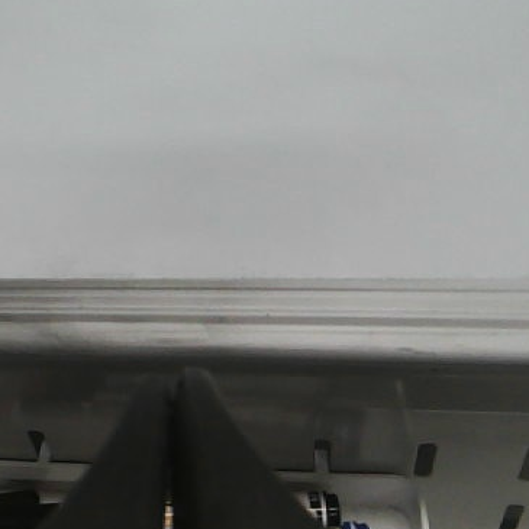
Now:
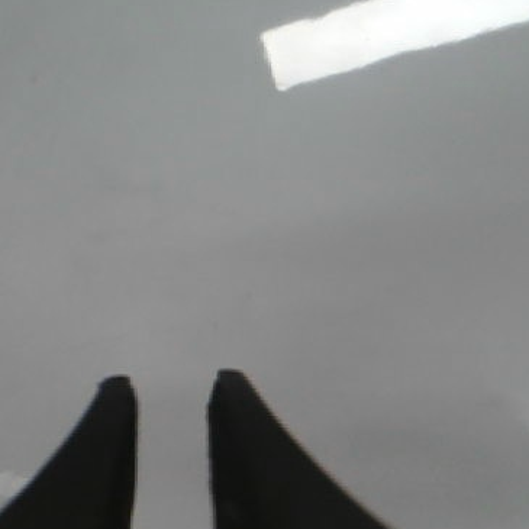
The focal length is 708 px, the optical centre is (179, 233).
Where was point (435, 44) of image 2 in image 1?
out of view
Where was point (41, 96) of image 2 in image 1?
out of view
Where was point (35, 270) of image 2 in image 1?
out of view
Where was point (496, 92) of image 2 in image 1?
out of view
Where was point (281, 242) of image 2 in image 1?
out of view
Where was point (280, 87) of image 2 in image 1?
out of view
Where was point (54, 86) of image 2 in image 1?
out of view
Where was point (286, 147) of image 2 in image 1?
out of view
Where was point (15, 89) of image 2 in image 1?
out of view
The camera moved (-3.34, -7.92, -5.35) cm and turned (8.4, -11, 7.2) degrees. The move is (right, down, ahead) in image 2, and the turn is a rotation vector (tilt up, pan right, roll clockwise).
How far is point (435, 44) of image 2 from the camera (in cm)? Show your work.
In image 1: out of view, so can't triangulate
Depth by eye ≈ 26.3 cm
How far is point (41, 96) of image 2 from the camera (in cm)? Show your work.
In image 1: out of view, so can't triangulate
Depth by eye ≈ 32.0 cm
